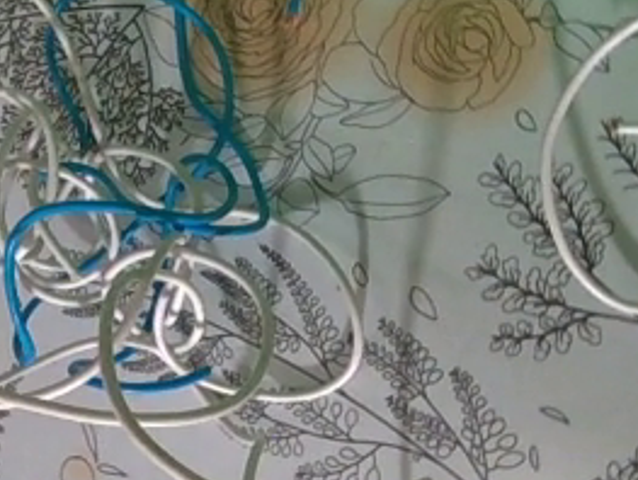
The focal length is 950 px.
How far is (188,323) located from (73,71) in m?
0.063

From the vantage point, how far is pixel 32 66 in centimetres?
21.3

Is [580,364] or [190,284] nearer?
[580,364]

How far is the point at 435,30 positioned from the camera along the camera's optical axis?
177mm

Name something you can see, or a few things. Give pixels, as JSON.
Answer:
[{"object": "blue cable", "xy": [180, 23]}]

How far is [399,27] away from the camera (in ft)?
0.591

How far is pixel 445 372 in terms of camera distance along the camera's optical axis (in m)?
0.168

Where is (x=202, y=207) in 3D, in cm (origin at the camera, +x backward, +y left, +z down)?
(-19.1, 2.4, -0.7)

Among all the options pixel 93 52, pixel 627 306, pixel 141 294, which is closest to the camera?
pixel 627 306

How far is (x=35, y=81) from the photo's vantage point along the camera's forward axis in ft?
0.697

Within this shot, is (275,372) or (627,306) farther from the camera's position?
(275,372)

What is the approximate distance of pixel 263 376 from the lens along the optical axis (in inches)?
7.12

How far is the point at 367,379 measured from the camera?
17.3 cm

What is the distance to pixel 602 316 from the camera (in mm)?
160

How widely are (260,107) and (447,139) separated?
3.9 cm

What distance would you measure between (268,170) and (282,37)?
0.027 meters

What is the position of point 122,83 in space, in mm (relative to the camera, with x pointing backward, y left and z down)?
(-203, 43, -34)

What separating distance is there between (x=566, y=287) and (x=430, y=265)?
2.4 centimetres
